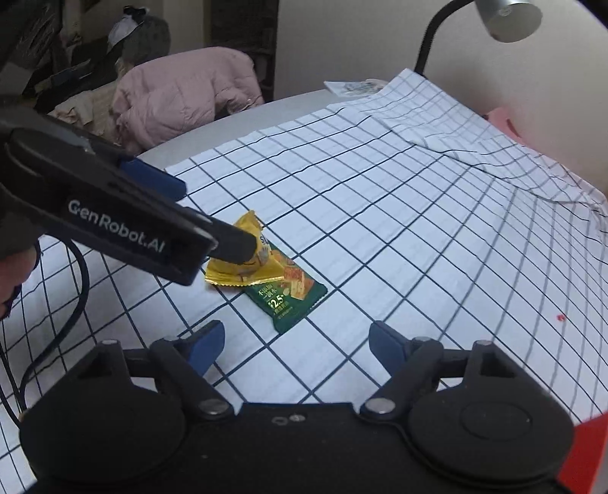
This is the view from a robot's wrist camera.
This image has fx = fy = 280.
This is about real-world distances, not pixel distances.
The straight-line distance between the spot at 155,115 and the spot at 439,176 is 76 centimetres.
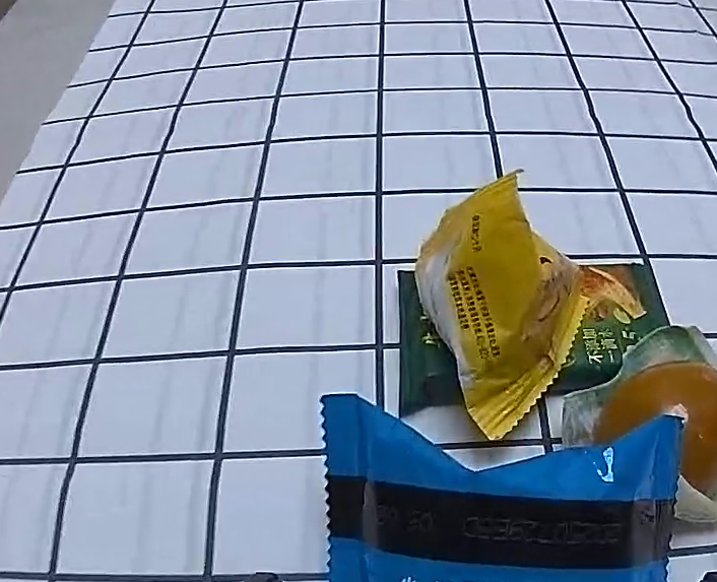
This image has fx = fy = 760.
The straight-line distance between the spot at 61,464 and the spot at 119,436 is 2 centimetres.
